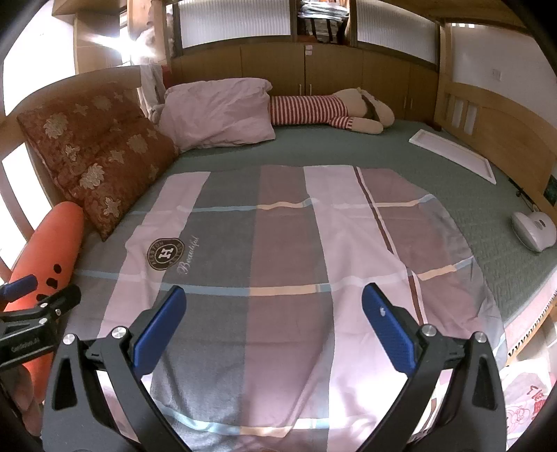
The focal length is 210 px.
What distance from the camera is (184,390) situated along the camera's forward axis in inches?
7.54

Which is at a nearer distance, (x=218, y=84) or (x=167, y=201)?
(x=167, y=201)

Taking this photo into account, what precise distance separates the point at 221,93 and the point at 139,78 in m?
0.452

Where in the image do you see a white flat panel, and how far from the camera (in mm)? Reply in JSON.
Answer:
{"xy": [452, 153], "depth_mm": 759}

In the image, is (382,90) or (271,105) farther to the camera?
(382,90)

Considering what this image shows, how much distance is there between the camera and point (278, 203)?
0.472 metres

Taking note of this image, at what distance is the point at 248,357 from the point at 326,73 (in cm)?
141.8

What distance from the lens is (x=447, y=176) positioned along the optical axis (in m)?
0.575

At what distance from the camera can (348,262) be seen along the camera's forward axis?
340 millimetres

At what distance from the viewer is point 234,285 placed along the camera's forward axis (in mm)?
320

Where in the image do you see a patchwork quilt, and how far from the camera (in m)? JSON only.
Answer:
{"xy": [278, 250], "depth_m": 0.371}

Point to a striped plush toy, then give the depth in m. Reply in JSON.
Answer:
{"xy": [331, 111], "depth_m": 0.901}

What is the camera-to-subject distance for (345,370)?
0.211m

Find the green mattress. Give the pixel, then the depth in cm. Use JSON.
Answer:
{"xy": [348, 149], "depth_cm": 71.3}

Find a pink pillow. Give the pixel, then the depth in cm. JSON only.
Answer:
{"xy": [219, 111], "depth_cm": 75.4}

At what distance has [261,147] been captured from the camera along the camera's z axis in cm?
74.0

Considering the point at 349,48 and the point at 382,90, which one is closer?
the point at 349,48

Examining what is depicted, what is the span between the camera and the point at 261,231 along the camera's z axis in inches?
16.16

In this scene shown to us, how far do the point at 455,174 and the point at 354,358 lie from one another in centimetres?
78.9

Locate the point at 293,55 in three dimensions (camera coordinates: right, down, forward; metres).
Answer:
(0.109, -1.024, 0.978)

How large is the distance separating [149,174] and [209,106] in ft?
1.393

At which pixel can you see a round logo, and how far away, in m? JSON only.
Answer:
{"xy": [165, 253], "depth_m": 0.372}

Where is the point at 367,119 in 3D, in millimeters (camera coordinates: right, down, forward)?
(440, -515, 870)
